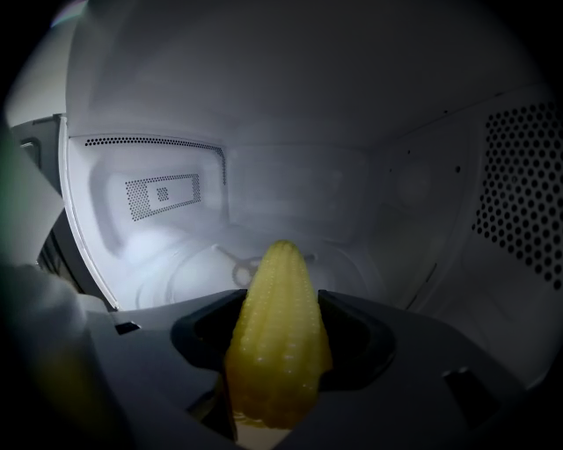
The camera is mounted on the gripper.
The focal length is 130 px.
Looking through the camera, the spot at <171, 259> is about 16.2 centimeters away.
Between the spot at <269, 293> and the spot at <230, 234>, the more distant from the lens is the spot at <230, 234>.
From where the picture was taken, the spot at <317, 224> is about 25.2 centimeters away.
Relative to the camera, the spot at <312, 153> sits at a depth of 20.2 centimeters.
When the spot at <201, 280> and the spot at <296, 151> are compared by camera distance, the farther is the spot at <296, 151>.
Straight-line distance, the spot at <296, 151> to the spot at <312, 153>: 2.7 centimeters.
